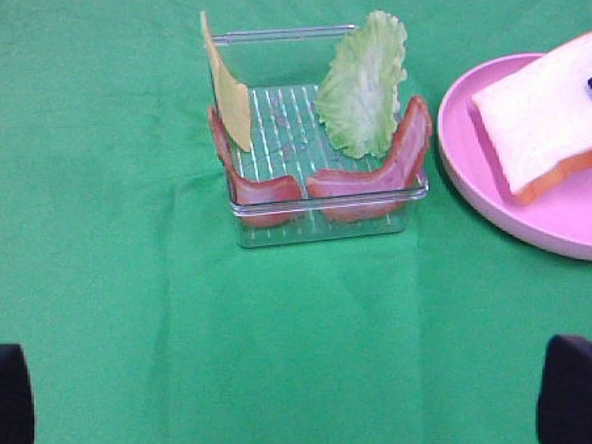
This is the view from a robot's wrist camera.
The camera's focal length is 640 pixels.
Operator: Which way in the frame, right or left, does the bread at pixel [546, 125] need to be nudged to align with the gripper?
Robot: left
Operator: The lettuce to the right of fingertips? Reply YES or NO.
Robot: YES
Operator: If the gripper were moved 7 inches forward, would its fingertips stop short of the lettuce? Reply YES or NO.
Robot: YES
